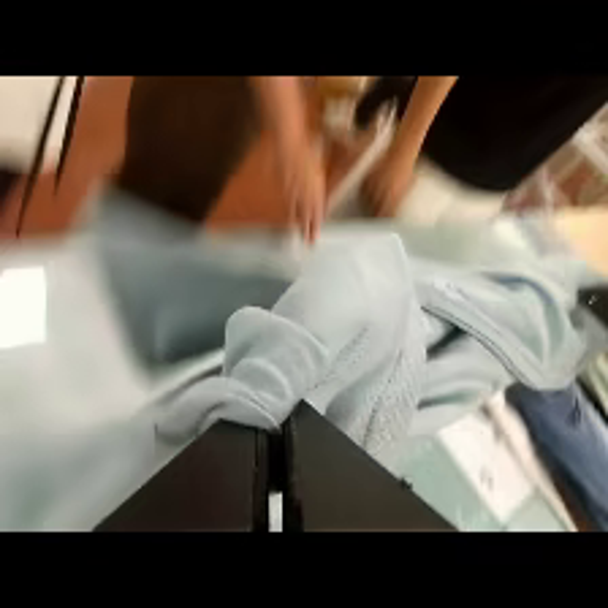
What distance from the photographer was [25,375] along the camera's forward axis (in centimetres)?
59.9

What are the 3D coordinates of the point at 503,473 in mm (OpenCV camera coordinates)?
(307, 222, 908)

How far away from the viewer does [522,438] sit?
0.988 m

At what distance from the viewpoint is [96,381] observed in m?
0.638

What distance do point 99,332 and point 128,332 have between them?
1.29 inches

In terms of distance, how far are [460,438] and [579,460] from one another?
8.27 inches

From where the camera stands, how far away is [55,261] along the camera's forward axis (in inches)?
27.33

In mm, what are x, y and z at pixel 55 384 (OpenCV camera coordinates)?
(-214, 65, 611)

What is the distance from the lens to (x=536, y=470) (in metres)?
0.956

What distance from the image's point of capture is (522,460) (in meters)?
0.954

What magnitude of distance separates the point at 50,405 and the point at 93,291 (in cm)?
14.8

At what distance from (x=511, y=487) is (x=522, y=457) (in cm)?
7.3

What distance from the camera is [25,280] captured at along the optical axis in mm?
659

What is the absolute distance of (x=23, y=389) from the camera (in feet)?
1.935

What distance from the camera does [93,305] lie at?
27.03 inches

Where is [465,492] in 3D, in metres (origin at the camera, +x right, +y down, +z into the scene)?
(0.234, 0.230, 0.839)

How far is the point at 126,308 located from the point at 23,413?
0.565 ft
